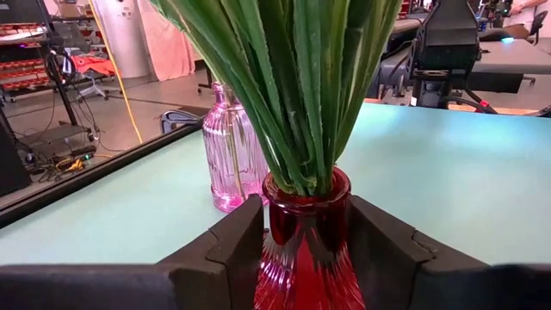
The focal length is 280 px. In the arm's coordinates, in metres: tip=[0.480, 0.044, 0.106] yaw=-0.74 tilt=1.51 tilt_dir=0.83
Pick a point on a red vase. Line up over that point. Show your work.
Red vase: pixel (306, 276)
Where the gripper would land: below the image
Gap right in the image: about -0.001 m
Gap up in the image: about -0.021 m, ignoring height (the point only appears above the landing spot because of the viewpoint)
Image right, in the arm's axes = (cos(yaw), sin(yaw)) = (cos(-0.74), sin(-0.74)) = (0.738, -0.674)
Image up, in the arm's axes = (-sin(yaw), cos(yaw)) = (0.674, 0.738)
Move = gap right * image right + gap up * image up = -0.001 * (0.738, -0.674) + (-0.021) * (0.674, 0.738) = (-0.015, -0.015) m
Goal = tip + move = (0.480, 0.044) + (-0.015, -0.015) = (0.465, 0.029) m
Length of the move = sqrt((-0.015)^2 + (-0.015)^2) = 0.021 m
Already lined up (within 0.02 m)? 0.021 >= 0.02, so no
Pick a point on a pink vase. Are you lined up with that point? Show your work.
Pink vase: pixel (238, 166)
Where the gripper would land: below the image
Gap right in the image: about -0.049 m
Gap up in the image: about 0.144 m
Image right, in the arm's axes = (cos(yaw), sin(yaw)) = (cos(-0.74), sin(-0.74)) = (0.738, -0.674)
Image up, in the arm's axes = (-sin(yaw), cos(yaw)) = (0.674, 0.738)
Move = gap right * image right + gap up * image up = -0.049 * (0.738, -0.674) + 0.144 * (0.674, 0.738) = (0.061, 0.139) m
Goal = tip + move = (0.480, 0.044) + (0.061, 0.139) = (0.541, 0.183) m
Length of the move = sqrt(0.061^2 + 0.139^2) = 0.152 m
Lined up (within 0.02 m)? 0.152 >= 0.02, so no
